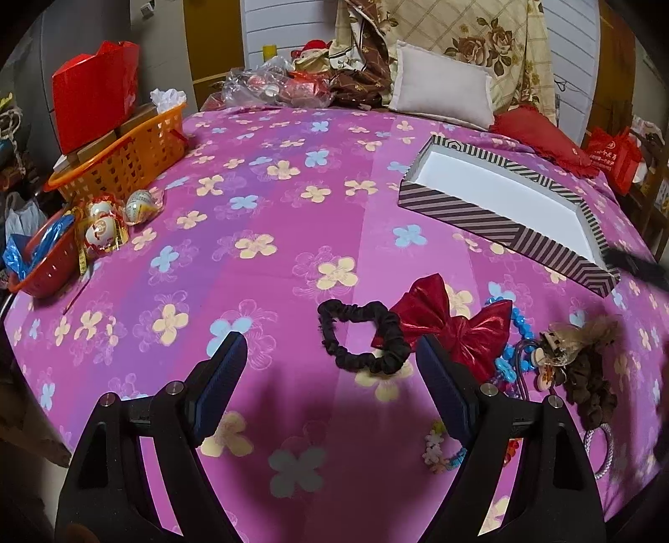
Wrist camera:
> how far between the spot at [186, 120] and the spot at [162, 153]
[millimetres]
roughly 303 millimetres
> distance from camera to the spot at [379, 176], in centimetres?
roughly 34.9 centimetres
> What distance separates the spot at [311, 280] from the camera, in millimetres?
roughly 225 millimetres
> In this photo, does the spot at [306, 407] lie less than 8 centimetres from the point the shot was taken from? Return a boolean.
false
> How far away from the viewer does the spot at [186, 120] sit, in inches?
roughly 22.7 inches
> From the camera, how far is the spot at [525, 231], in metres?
roughly 0.224 metres
